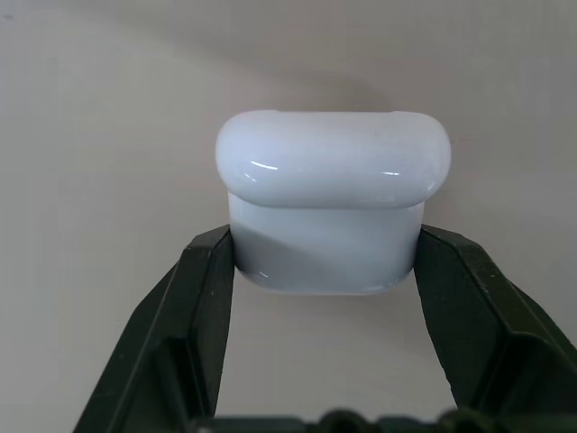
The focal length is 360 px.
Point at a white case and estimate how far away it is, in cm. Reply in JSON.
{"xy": [331, 198], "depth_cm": 7.6}
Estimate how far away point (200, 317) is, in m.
0.06
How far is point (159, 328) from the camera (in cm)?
6.2
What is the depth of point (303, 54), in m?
0.10
